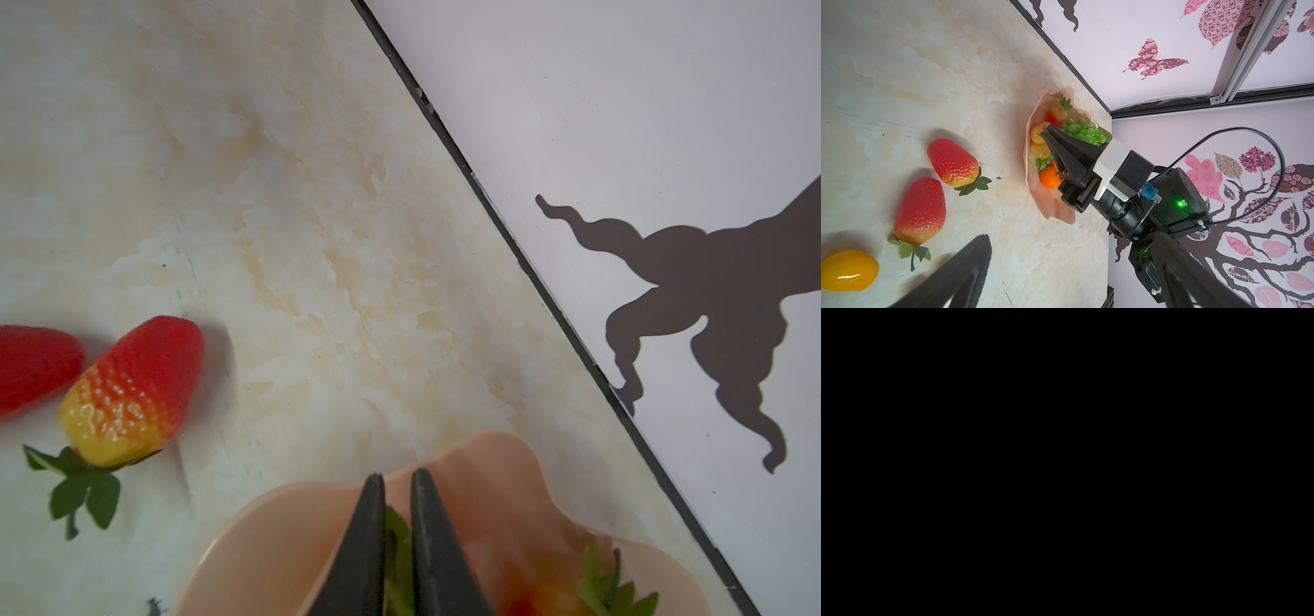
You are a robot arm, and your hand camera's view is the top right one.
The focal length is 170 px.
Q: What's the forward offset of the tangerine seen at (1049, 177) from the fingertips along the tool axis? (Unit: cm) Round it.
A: 22cm
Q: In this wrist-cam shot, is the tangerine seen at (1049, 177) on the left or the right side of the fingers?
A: left
